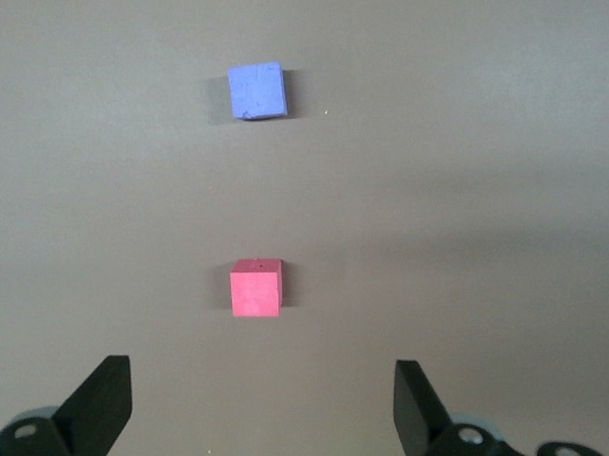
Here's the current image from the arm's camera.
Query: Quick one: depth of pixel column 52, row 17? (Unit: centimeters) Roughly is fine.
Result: Looks like 56cm.
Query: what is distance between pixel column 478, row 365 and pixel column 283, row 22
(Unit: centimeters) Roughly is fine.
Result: The distance is about 54cm.
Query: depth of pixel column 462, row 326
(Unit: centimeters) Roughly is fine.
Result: It's 64cm away.
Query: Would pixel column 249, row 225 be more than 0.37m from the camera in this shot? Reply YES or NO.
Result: YES
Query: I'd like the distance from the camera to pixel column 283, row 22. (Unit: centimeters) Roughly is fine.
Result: Close to 56cm.
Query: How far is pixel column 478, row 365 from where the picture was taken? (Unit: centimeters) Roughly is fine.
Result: 65cm, roughly.
